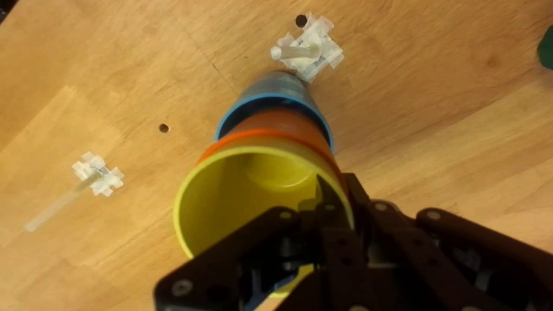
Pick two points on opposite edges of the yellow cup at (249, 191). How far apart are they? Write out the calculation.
Physical size ~ 7.4 cm
Edges: (175, 205), (336, 175)
Size in the image = sqrt((336 - 175)**2 + (205 - 175)**2) = 164 px
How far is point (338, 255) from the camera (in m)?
0.09
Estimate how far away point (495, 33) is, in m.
0.24
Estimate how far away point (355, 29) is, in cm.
24.7
